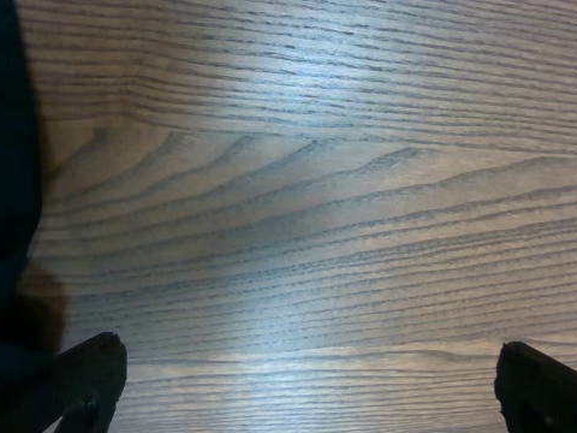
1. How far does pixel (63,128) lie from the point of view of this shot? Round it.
The depth is 18 cm.
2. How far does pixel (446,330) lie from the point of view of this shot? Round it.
The depth is 24 cm.
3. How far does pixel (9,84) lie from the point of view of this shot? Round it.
The depth is 16 cm.
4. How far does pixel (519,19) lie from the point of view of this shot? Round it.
The depth is 19 cm.
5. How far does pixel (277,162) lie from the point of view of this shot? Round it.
The depth is 19 cm.
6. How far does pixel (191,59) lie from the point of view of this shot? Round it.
The depth is 17 cm.
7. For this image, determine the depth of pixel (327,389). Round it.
The camera is 24 cm from pixel (327,389).
